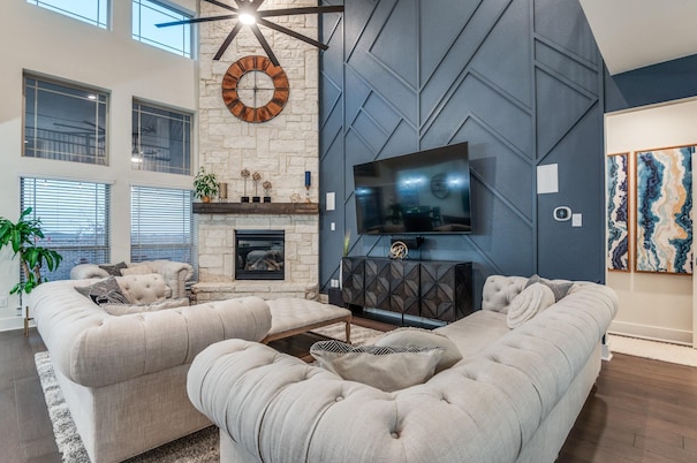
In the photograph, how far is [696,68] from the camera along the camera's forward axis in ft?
8.67

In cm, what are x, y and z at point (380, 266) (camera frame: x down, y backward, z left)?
(43, -426, -40)

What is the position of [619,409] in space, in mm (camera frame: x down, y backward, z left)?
(1134, -2177, -1726)

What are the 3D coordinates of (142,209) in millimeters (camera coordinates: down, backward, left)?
(-339, -5334, 3110)

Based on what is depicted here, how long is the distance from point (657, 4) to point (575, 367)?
2.29m

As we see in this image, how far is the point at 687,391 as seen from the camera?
7.88 feet

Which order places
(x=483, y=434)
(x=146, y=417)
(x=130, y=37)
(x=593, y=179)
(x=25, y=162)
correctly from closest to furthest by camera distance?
(x=483, y=434)
(x=146, y=417)
(x=593, y=179)
(x=25, y=162)
(x=130, y=37)

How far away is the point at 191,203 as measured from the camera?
5.85m

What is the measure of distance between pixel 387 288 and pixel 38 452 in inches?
125

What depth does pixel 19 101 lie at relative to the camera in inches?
168

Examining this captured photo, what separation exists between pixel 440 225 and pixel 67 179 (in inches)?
189

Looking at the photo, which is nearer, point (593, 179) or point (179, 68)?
point (593, 179)

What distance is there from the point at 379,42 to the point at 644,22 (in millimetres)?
3270

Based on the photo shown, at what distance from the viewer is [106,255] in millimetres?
5022

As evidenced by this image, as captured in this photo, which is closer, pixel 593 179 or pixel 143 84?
pixel 593 179

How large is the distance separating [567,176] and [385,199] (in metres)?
2.05

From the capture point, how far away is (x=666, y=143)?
3.59 metres

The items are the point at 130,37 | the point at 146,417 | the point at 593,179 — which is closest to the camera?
the point at 146,417

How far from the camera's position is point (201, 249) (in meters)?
5.65

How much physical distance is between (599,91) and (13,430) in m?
4.86

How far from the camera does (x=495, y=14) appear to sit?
12.2 feet

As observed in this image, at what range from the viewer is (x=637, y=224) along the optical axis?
3699 millimetres

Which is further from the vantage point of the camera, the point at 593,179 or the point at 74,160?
the point at 74,160
